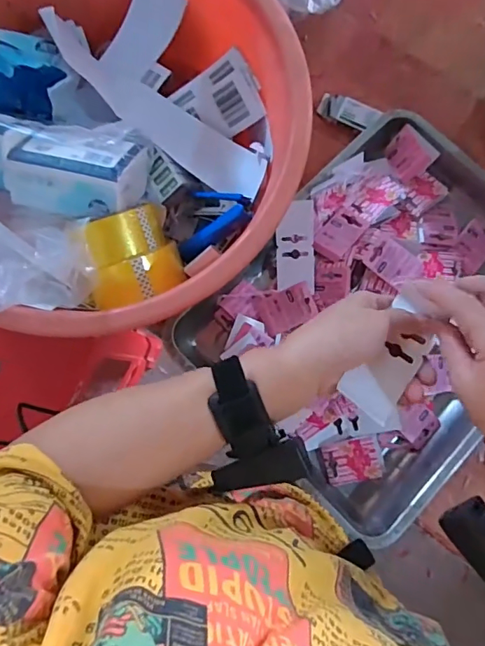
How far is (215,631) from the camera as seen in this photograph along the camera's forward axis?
8.46 inches

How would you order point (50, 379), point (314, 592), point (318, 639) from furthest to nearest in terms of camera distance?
point (50, 379), point (314, 592), point (318, 639)

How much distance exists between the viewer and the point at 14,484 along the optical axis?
0.281 meters

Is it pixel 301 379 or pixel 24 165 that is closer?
pixel 301 379

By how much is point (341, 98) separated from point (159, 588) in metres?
0.632

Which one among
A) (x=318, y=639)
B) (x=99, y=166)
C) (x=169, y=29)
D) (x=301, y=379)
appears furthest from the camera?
(x=169, y=29)

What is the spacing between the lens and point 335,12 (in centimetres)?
68.5

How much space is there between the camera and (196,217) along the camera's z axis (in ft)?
1.962

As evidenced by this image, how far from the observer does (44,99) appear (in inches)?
20.72

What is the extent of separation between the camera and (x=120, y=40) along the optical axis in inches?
21.97

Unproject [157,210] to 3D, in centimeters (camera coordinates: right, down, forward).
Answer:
(-9.6, -12.8, 54.0)

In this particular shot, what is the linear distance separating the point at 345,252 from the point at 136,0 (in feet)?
1.252

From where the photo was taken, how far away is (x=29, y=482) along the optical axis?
0.288 m

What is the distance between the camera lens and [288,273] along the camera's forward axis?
592mm

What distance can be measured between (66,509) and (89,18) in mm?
582

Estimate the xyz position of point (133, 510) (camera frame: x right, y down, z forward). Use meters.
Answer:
(-0.086, 0.146, 0.383)

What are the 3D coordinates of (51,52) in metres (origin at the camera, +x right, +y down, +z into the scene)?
(-0.221, -0.313, 0.542)

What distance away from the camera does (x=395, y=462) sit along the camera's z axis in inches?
22.68

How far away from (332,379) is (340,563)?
0.133 m

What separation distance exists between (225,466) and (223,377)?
0.070m

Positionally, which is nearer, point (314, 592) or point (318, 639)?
point (318, 639)

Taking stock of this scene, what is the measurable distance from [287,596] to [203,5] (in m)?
0.594

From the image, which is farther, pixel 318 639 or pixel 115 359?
pixel 115 359
